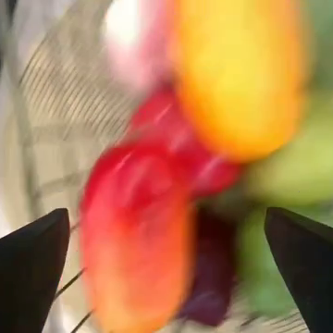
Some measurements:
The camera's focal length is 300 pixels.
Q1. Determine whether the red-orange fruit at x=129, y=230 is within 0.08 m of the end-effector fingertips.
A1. yes

